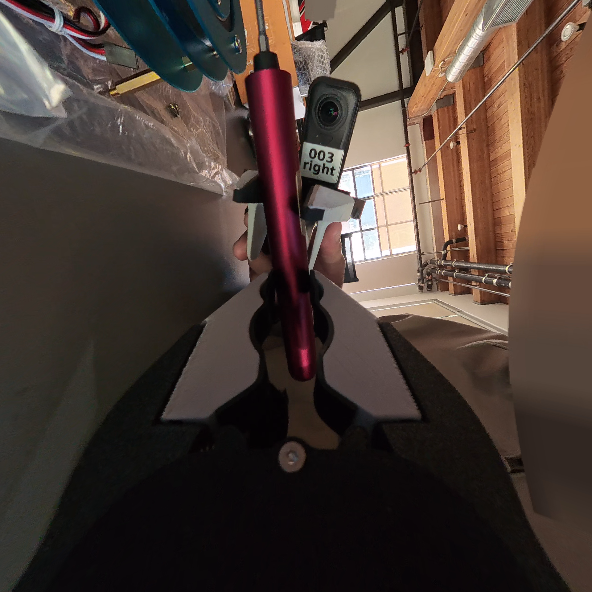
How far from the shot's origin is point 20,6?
93mm

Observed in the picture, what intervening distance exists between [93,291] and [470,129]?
5.460 m

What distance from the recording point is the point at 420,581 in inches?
1.47

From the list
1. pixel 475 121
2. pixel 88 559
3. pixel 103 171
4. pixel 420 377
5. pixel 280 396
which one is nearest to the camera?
pixel 88 559

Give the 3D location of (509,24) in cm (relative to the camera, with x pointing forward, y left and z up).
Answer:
(274.1, -235.3, 299.2)

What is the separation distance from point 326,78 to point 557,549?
35.5cm

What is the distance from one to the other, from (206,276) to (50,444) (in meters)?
0.137

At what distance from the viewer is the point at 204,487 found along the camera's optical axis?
4.7 cm

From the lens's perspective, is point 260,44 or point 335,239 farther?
point 335,239

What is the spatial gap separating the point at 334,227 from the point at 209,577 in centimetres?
19.7

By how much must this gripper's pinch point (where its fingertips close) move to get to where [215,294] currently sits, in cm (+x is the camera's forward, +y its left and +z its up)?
(6.4, 7.0, -1.3)

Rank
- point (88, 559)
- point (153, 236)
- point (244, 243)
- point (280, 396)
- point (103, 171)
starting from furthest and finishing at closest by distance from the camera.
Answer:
point (280, 396)
point (244, 243)
point (153, 236)
point (103, 171)
point (88, 559)

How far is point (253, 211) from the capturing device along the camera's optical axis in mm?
155

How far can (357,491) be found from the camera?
4.7 centimetres

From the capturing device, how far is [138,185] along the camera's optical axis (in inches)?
5.76

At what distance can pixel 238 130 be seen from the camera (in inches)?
13.41

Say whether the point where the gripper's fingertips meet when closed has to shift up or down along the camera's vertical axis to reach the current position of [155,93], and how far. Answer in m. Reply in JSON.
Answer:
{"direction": "up", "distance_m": 0.128}

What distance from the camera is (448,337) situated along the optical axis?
0.344m

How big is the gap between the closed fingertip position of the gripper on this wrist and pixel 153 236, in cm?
9.1

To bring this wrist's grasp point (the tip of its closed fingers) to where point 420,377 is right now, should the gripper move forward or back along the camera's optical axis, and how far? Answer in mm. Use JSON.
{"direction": "back", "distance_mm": 79}

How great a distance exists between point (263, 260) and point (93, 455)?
18.0 cm

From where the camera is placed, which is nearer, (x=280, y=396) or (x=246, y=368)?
(x=246, y=368)

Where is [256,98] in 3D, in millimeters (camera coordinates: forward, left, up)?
(101, 16, 81)

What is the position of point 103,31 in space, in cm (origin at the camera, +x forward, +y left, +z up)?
(11.6, 8.9, 12.3)

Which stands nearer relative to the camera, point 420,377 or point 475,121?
point 420,377

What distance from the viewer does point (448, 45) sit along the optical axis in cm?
344.4

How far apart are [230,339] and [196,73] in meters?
0.147
